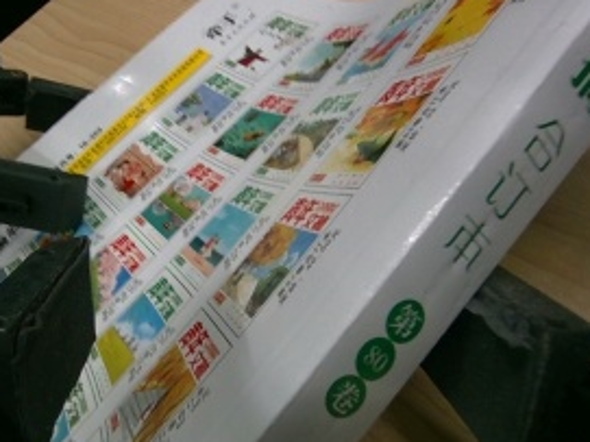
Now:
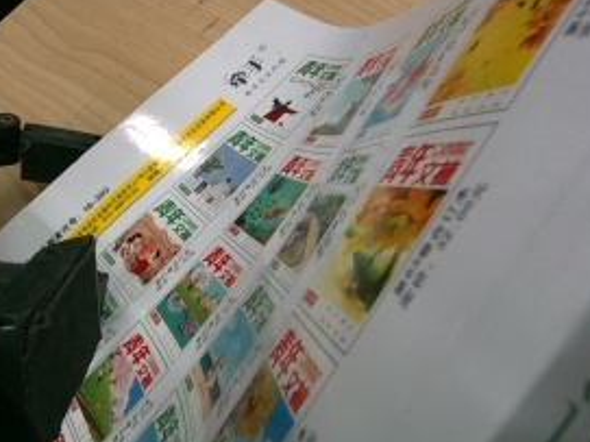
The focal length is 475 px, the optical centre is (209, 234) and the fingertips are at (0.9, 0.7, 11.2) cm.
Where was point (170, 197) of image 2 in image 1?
[154, 129]
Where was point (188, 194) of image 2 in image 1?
[170, 126]
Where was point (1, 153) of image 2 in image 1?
[10, 104]
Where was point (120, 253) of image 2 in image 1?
[110, 178]
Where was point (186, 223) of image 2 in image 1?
[167, 148]
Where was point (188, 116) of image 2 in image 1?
[170, 64]
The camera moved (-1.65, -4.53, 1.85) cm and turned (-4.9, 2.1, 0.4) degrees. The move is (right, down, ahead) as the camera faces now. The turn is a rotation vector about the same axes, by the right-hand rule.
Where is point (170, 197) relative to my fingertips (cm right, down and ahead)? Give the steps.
Same point in image 1: (154, 129)
Lens distortion: small
Without the rotation = (154, 129) rotated by (4.9, -2.1, -0.4) degrees = (134, 85)
Shift in y = 85 - 197 = -112 px
Pixels from centre = 85 - 234 = -149 px
Depth = (focal length * move down - pixels from centre * move ahead) / shift = (475 * (-4.53) - (-149) * 1.85) / (-112) = (-2151.75 - (-275.65)) / (-112) = -1876.1 / (-112) = 16.8 cm
Right of the camera = (x - centre x) * depth / focal length = (170 - 209) * 16.8 / 475 = -1.4 cm
Down from the camera = (y - centre y) * depth / focal length = (197 - 234) * 16.8 / 475 = -1.3 cm
Offset = (right, down, depth) - fingertips = (-1.4, -1.3, 16.8) - (0.9, 0.7, 11.2) = (-2.3, -2.0, 5.6) cm
Between the fingers? no
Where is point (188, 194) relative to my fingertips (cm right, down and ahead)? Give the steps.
Same point in image 1: (170, 126)
Lens distortion: small
Without the rotation = (170, 126) rotated by (4.9, -2.1, -0.4) degrees = (150, 82)
Shift in y = 82 - 194 = -112 px
Pixels from centre = 82 - 234 = -152 px
Depth = (focal length * move down - pixels from centre * move ahead) / shift = (475 * (-4.53) - (-152) * 1.85) / (-112) = (-2151.75 - (-281.2)) / (-112) = -1870.55 / (-112) = 16.7 cm
Right of the camera = (x - centre x) * depth / focal length = (188 - 209) * 16.7 / 475 = -0.7 cm
Down from the camera = (y - centre y) * depth / focal length = (194 - 234) * 16.7 / 475 = -1.4 cm
Offset = (right, down, depth) - fingertips = (-0.7, -1.4, 16.7) - (0.9, 0.7, 11.2) = (-1.6, -2.1, 5.5) cm
Between the fingers? no
